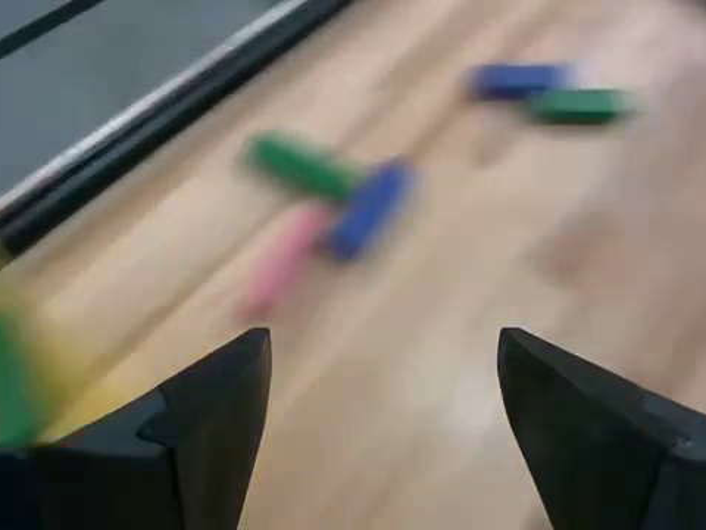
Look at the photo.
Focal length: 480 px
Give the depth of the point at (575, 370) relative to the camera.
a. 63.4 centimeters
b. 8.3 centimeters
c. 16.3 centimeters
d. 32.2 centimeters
b.
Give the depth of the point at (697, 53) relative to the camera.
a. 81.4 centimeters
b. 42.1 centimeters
b.
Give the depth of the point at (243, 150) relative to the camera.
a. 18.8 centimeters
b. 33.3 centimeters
b.
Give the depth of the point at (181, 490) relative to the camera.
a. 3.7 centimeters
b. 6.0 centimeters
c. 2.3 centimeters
b.
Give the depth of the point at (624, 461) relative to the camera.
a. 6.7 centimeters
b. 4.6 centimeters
a.
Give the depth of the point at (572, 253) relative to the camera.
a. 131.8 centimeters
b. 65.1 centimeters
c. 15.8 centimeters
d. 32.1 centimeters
d.
